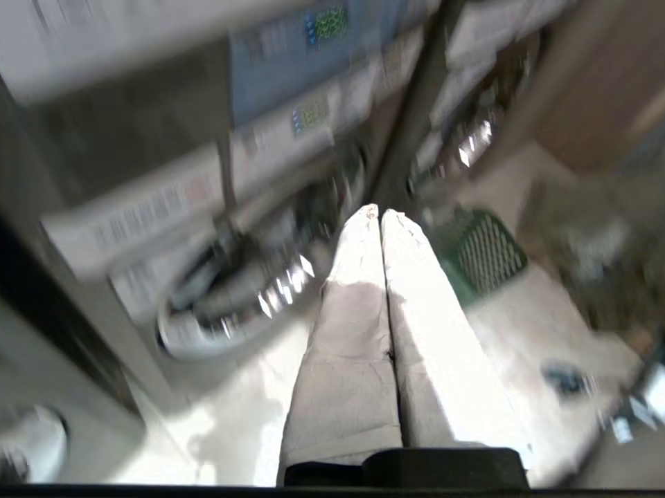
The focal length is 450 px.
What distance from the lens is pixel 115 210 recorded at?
476 mm

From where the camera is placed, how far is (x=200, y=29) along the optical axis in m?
0.40

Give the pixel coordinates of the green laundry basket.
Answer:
(490,253)

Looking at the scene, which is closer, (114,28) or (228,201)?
(114,28)

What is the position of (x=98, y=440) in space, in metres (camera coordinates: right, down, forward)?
(-0.461, 0.377, 0.885)

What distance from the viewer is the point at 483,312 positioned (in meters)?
1.50

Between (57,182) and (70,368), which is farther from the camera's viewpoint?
(70,368)

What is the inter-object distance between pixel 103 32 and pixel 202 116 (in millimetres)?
146

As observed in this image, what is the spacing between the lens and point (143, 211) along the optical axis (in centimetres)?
51.1

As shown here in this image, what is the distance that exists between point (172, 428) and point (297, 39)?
111.8 centimetres

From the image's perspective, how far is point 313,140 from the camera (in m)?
0.72

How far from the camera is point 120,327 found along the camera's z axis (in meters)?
0.66

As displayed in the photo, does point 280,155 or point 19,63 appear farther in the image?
point 280,155

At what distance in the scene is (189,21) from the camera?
38.4 centimetres

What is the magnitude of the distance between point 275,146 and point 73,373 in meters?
0.46

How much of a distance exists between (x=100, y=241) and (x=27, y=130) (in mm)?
172

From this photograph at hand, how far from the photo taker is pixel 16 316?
1.685ft

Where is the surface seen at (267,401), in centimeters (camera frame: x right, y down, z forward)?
(-19.3, 45.2, 133.3)
